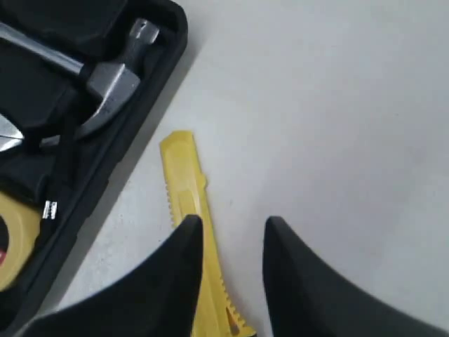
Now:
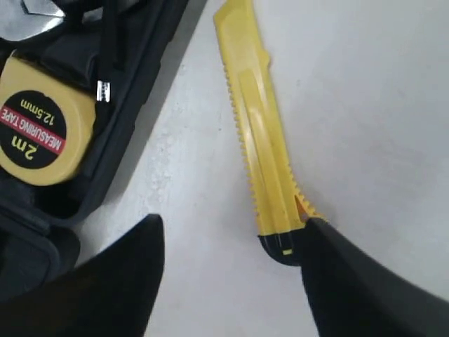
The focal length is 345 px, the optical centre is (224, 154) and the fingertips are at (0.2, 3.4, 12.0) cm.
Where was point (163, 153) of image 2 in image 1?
[102, 263]
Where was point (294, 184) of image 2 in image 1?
[225, 296]
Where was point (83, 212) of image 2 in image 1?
[17, 323]
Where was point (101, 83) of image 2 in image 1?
[49, 203]
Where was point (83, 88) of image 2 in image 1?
[31, 204]
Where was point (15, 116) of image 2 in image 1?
out of view
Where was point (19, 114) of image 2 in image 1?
out of view
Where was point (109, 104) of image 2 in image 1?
[54, 220]
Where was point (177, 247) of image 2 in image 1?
out of view
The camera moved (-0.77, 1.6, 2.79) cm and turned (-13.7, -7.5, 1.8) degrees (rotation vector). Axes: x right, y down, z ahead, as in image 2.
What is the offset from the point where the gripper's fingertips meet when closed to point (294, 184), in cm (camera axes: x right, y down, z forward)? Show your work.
In image 1: (225, 296)
Lens distortion: small
Without the rotation = (225, 296) rotated by (13.7, 7.5, -1.8) degrees = (272, 207)
Parallax in y = 207 - 184 = 23 px
Pixels from centre = 207 - 154 = 53 px
Depth = (focal length * move down - pixels from centre * move ahead) / parallax = (345 * 1.6 - 53 * 2.79) / 23 = (552 - 147.87) / 23 = 404.13 / 23 = 17.6 cm
Right of the camera = (x - centre x) * depth / focal length = (294 - 224) * 17.6 / 345 = 3.6 cm
Down from the camera = (y - centre y) * depth / focal length = (184 - 154) * 17.6 / 345 = 1.5 cm
From the fingertips = (right, down, depth) - fingertips = (3.6, 1.5, 17.6) - (0.2, 3.4, 12.0) = (3.4, -1.9, 5.6) cm
Between the fingers? no
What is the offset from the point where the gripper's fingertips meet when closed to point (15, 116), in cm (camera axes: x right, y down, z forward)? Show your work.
In image 1: out of view, so can't triangulate
Depth by eye ~ 18.3 cm
Right of the camera ~ -10.9 cm
Down from the camera ~ -2.0 cm
From the fingertips = (right, down, depth) - fingertips = (-10.9, -2.0, 18.3) - (0.2, 3.4, 12.0) = (-11.1, -5.4, 6.3) cm
Between the fingers? no
